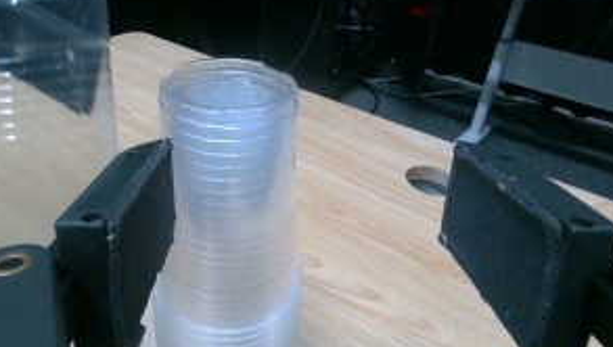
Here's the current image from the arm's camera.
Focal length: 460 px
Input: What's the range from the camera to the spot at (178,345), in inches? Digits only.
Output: 8
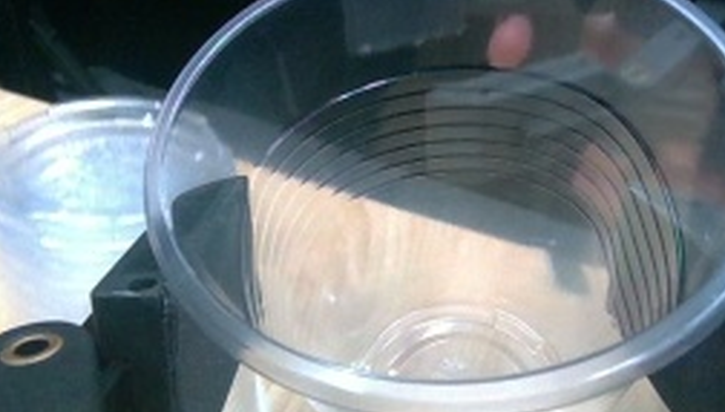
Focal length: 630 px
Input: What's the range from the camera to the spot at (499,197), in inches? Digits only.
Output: 5
